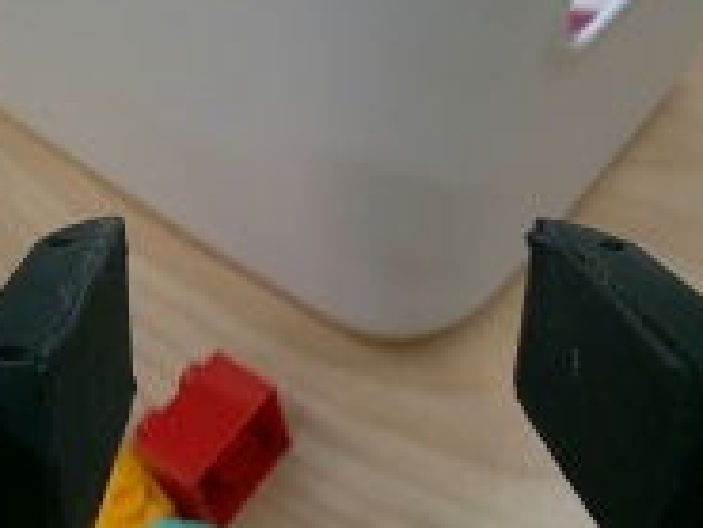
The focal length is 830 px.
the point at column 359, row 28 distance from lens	0.139m.
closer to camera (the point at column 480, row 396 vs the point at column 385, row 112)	The point at column 385, row 112.
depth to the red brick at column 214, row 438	0.188m.
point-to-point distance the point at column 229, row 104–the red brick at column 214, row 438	0.076m.
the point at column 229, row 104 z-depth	0.176m.
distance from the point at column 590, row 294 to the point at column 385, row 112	0.076m.
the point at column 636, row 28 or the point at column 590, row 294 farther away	The point at column 636, row 28.
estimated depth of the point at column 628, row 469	0.083m.
